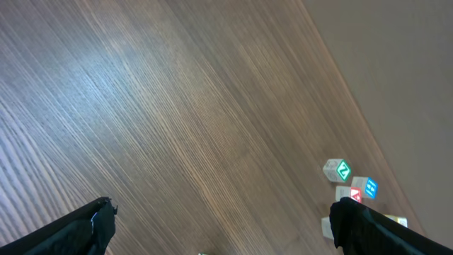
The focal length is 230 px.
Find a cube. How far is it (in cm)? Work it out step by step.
Pixel: (337, 171)
Opposite edges: (323, 170), (350, 170)
Apparent size = 350 - 323 = 27 px
True size ≈ 4.6 cm
Distance = focal length × true size / apparent size = 230 × 4.6 / 27 = 39.2 cm
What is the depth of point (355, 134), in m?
0.465
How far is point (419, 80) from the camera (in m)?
0.375
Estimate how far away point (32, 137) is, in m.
0.248
